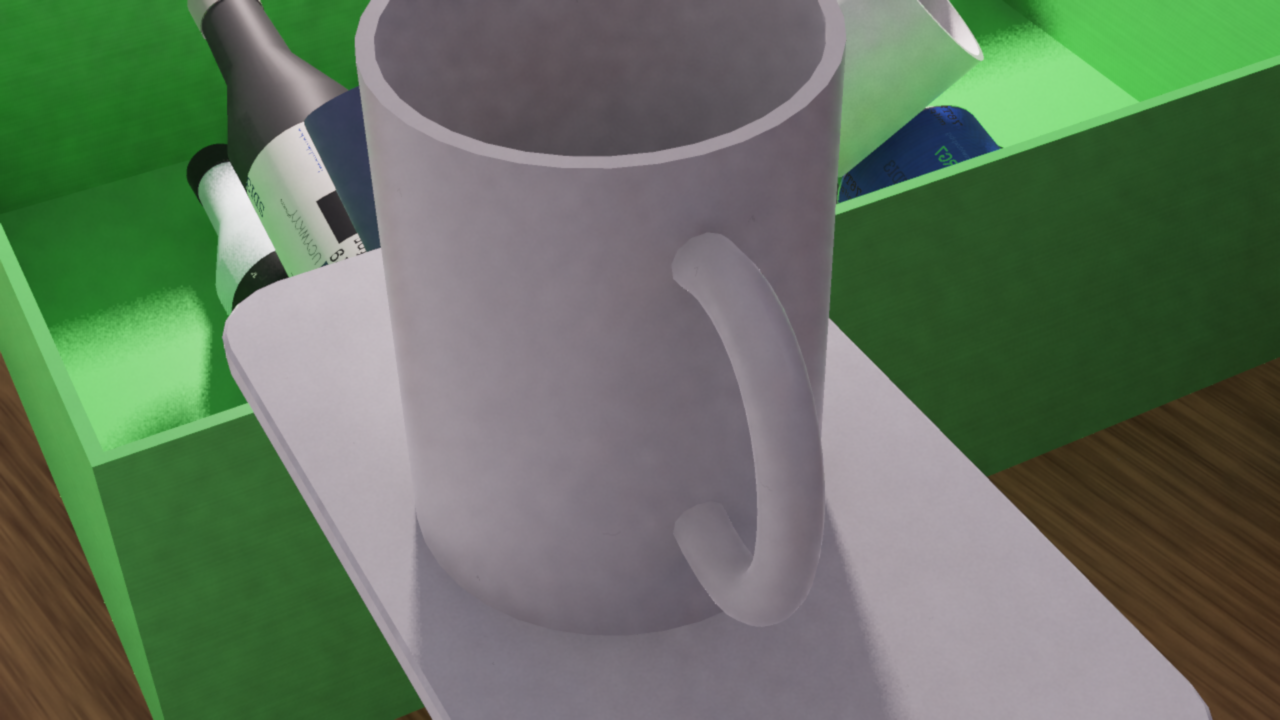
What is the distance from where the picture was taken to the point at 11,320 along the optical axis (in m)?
0.714

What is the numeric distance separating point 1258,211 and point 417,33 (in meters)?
0.555

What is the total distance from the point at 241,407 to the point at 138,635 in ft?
0.319

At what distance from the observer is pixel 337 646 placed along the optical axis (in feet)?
2.211

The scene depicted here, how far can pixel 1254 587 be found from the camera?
75.6cm

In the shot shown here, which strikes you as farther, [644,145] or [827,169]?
[644,145]

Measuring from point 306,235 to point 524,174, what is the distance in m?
0.484

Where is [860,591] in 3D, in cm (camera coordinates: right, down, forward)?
(4.0, 4.2, 34.2)

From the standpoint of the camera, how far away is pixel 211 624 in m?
0.637

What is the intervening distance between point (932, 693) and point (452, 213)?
4.69 inches

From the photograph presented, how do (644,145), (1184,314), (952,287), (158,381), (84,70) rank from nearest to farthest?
(644,145), (952,287), (1184,314), (158,381), (84,70)

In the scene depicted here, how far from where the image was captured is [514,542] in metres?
0.325

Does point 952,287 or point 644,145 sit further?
point 952,287

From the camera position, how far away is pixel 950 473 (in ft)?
1.198

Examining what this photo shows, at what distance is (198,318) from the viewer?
89.2 centimetres

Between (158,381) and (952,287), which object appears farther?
(158,381)

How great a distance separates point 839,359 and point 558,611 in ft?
0.303

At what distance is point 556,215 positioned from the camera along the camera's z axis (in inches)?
10.85

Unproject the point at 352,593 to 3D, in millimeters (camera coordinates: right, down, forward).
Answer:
(-101, 82, 661)

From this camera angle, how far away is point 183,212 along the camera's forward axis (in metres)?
0.957

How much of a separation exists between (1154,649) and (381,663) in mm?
409

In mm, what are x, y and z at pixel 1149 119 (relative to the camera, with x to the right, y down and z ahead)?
(195, -92, 718)

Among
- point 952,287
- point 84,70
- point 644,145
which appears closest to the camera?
point 644,145
